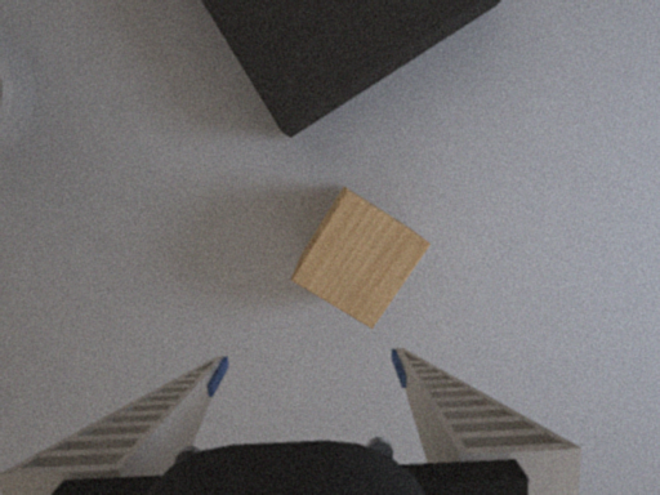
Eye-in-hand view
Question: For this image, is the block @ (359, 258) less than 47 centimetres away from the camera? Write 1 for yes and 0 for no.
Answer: 1

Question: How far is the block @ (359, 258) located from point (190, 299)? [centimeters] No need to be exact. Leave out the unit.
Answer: 13

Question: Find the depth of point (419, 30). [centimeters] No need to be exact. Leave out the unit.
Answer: 19

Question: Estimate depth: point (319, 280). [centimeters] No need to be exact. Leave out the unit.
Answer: 19

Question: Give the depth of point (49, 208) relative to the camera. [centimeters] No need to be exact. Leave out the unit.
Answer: 25

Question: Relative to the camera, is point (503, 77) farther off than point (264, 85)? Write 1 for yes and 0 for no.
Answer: 1

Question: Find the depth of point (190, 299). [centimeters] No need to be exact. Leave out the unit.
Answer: 26

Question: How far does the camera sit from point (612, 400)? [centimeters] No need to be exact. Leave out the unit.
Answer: 27

